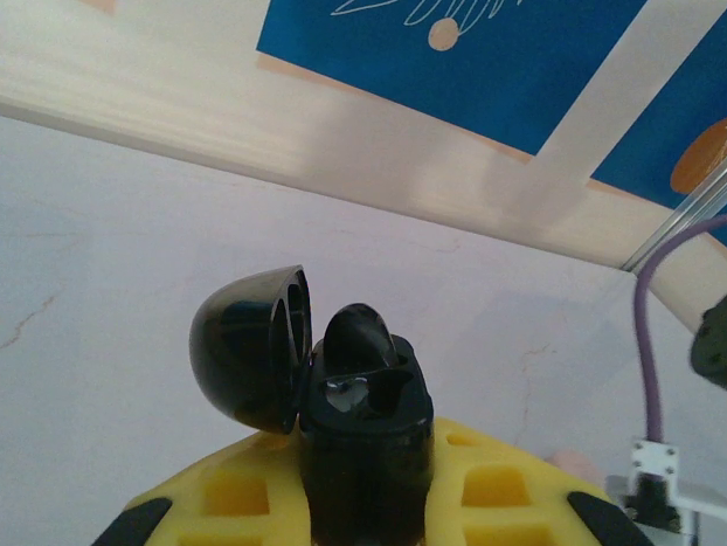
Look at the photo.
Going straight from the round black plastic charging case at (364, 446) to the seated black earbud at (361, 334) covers 0.9 in.
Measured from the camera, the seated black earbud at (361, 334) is 3.2 in away.
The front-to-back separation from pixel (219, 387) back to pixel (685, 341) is 26.0 in.
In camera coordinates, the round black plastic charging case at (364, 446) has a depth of 2.5 in.
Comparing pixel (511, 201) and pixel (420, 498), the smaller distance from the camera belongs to pixel (420, 498).
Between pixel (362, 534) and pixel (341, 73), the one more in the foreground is pixel (362, 534).
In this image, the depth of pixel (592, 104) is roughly 24.9 in.
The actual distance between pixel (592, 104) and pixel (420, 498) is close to 27.4 in.
